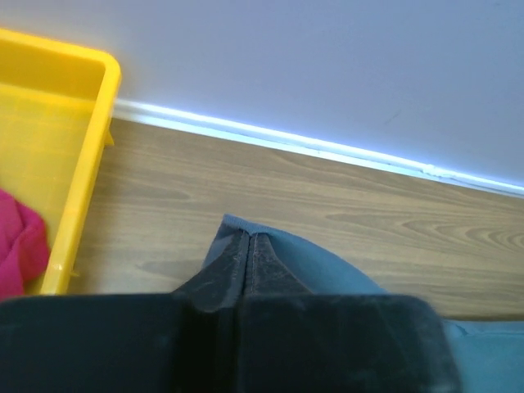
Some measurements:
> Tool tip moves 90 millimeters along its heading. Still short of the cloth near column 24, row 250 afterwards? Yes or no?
No.
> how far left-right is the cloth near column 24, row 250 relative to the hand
Roughly 18.3 centimeters to the left.
